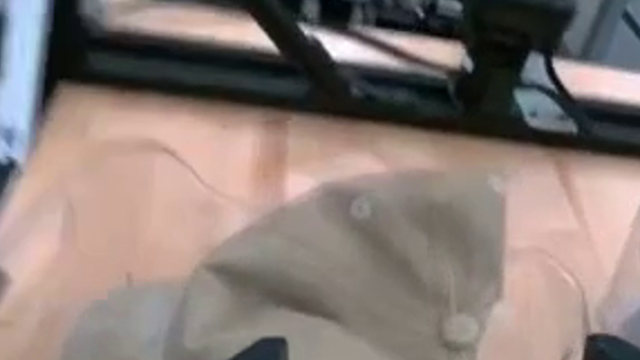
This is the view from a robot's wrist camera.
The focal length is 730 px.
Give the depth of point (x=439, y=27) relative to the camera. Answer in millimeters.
2254 mm
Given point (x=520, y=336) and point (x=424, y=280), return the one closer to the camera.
point (x=424, y=280)
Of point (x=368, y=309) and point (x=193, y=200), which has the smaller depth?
point (x=368, y=309)
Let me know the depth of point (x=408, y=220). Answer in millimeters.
320 mm
